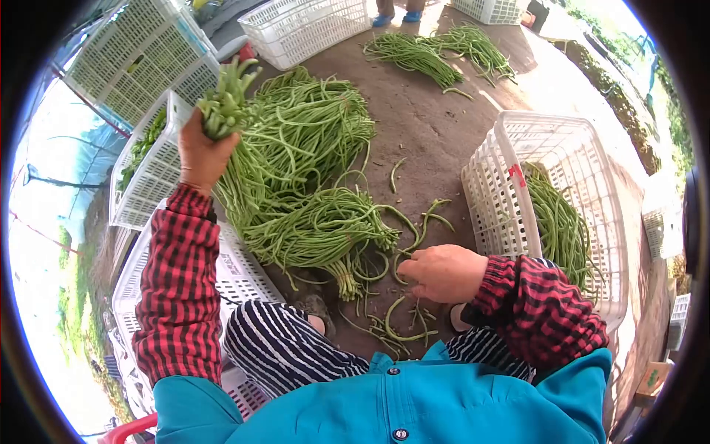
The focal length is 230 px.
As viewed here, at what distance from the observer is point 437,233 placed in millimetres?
665

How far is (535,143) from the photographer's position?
0.487m

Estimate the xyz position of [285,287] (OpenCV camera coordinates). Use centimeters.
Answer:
(-22.0, 20.1, 67.7)

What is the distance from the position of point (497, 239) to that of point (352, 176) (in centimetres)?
47.8

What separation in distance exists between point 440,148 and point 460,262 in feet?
1.947

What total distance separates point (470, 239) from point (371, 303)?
14.39 inches

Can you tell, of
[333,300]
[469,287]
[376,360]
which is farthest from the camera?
[333,300]

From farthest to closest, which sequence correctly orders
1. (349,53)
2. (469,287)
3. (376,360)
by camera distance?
(349,53), (376,360), (469,287)

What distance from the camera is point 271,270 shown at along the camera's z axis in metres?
0.688

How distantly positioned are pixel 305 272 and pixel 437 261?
50.5cm

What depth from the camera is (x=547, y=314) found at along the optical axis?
0.166m

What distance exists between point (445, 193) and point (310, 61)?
88.4 cm

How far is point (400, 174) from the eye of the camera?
2.389 ft

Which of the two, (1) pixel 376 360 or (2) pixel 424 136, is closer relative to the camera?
(1) pixel 376 360

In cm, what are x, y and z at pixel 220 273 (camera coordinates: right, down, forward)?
(-34.2, 12.7, 49.7)

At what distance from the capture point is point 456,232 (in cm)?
65.6

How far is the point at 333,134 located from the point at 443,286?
1.733 ft

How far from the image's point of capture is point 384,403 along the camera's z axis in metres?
0.176

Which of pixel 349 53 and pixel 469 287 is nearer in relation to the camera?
pixel 469 287

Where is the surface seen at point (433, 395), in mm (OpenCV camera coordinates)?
(76, 168, 165)

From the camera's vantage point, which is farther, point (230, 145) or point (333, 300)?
point (333, 300)

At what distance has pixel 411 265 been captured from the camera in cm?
28.3

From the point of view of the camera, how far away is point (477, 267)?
22.6 centimetres
